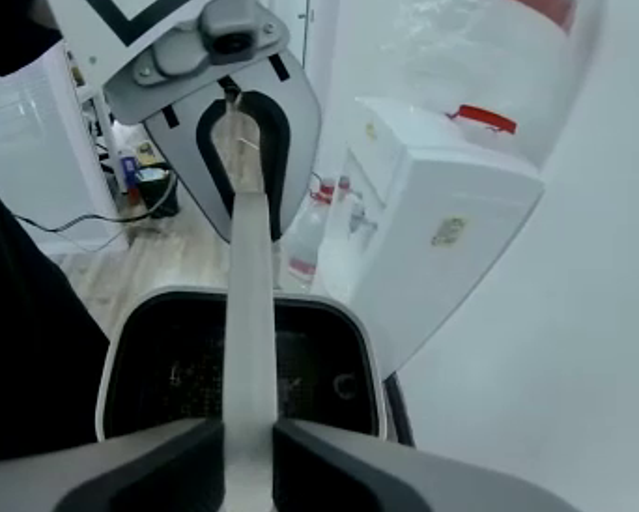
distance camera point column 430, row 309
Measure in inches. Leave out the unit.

26.3

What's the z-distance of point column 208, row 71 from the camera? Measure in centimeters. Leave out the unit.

13.6

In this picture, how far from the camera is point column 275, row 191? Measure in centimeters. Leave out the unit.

18.4

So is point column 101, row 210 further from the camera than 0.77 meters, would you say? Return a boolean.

True

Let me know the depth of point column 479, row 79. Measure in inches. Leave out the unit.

14.4

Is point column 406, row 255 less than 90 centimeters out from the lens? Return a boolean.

True

